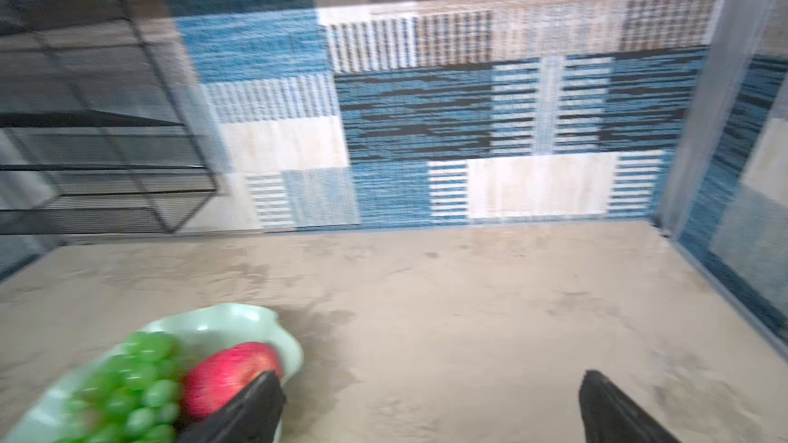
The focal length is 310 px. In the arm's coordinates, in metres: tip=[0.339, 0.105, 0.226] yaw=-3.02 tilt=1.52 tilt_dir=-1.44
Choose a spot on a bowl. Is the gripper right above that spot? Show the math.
Bowl: at (227, 316)
Where the gripper would land: below the picture
Offset right in the picture ≈ -0.233 m
Offset up in the picture ≈ 0.188 m
Picture right, in the arm's axes = (cos(yaw), sin(yaw)) = (cos(-3.02), sin(-3.02)) = (-0.993, -0.121)
Picture up, in the arm's axes = (-sin(yaw), cos(yaw)) = (0.121, -0.993)
Move = offset right · picture right + offset up · picture up = -0.233 · (-0.993, -0.121) + 0.188 · (0.121, -0.993) = (0.254, -0.158) m
Target = tip + move = (0.339, 0.105) + (0.254, -0.158) = (0.593, -0.053) m
Distance to move = √(0.254² + (-0.158)²) = 0.299 m
Lined up (within 0.02 m)? 0.299 ≥ 0.02, so no
